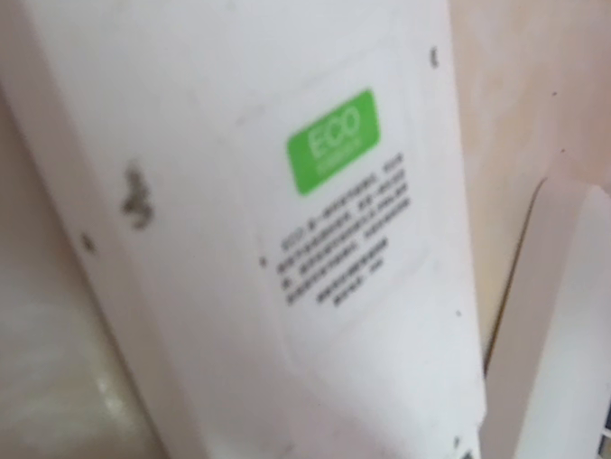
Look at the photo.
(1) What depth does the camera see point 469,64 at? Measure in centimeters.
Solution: From the lens, point 469,64 is about 11.8cm away.
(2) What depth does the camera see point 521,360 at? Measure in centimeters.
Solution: From the lens, point 521,360 is about 13.9cm away.
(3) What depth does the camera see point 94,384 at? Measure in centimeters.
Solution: From the lens, point 94,384 is about 7.6cm away.
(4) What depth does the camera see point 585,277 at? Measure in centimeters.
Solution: From the lens, point 585,277 is about 14.2cm away.
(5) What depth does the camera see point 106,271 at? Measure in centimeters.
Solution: From the lens, point 106,271 is about 6.2cm away.
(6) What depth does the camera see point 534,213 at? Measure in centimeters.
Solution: From the lens, point 534,213 is about 14.5cm away.
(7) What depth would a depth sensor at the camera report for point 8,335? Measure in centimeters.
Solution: The distance from the camera to point 8,335 is 6.8cm.
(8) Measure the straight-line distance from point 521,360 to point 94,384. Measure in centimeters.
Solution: The distance of point 521,360 from point 94,384 is about 10.0cm.
